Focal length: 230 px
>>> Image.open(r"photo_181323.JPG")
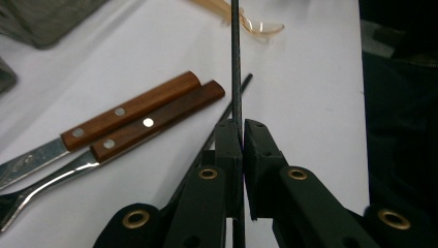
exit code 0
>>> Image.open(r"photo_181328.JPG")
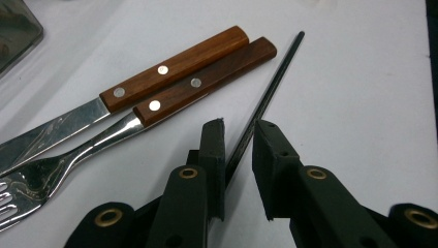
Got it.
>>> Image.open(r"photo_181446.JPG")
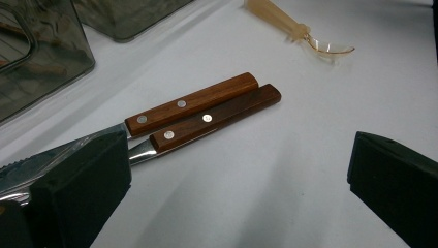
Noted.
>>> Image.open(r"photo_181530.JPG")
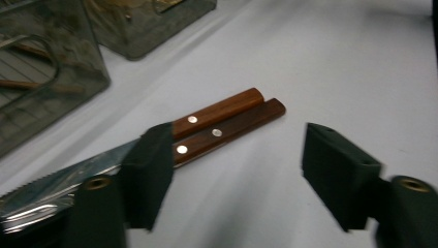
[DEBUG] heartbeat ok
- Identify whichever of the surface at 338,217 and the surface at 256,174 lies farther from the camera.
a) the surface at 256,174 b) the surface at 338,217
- a
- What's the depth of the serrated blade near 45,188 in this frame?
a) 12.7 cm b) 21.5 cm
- a
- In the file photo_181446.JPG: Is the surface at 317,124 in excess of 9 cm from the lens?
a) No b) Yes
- b
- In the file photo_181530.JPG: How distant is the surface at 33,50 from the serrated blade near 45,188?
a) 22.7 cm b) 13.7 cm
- b
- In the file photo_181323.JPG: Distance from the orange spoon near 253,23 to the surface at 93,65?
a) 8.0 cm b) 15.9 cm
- b
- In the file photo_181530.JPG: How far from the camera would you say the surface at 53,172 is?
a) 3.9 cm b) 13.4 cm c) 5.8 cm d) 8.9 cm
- b
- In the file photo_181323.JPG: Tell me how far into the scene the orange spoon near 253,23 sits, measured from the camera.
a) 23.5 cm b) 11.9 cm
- a
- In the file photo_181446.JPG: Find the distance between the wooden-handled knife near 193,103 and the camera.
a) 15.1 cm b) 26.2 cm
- a
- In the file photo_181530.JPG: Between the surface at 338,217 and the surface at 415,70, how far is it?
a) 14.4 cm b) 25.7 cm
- b
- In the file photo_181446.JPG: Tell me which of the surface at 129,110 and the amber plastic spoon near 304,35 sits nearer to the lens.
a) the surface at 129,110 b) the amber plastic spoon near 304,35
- a
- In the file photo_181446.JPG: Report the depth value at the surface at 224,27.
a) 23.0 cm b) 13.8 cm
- a
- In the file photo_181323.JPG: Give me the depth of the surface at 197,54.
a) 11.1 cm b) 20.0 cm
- b
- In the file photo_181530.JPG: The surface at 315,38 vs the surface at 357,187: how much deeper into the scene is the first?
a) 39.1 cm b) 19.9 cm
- b
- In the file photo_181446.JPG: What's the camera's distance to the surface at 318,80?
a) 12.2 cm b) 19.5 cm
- b
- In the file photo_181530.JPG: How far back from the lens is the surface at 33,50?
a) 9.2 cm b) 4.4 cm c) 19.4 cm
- c
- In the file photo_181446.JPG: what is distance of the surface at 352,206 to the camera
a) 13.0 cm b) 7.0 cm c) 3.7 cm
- a
